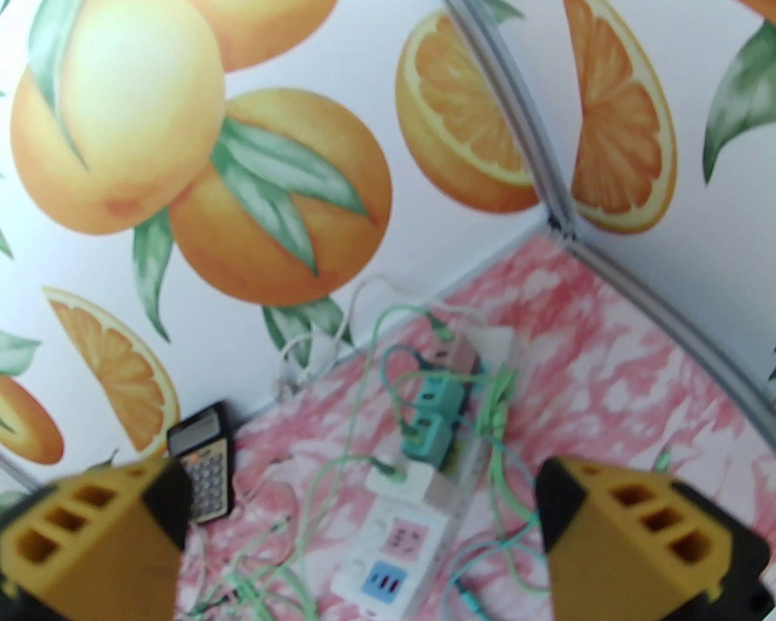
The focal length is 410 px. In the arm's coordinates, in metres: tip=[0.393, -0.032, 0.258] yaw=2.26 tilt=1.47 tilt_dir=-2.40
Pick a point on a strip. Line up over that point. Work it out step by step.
Strip: pixel (394, 546)
Where the gripper would land: (543, 596)
Offset right in the image ≈ -0.107 m
Offset up in the image ≈ 0.073 m
Image right, in the arm's axes = (cos(yaw), sin(yaw)) = (cos(2.26), sin(2.26)) = (-0.636, 0.772)
Image up, in the arm's axes = (-sin(yaw), cos(yaw)) = (-0.772, -0.636)
Move = offset right × image right + offset up × image up = -0.107 × (-0.636, 0.772) + 0.073 × (-0.772, -0.636) = (0.012, -0.129) m
New position = tip + move = (0.393, -0.032) + (0.012, -0.129) = (0.405, -0.161) m
Length of the move = √(0.012² + (-0.129)²) = 0.130 m
Lined up before moving (within 0.02 m)? 0.130 ≥ 0.02, so no
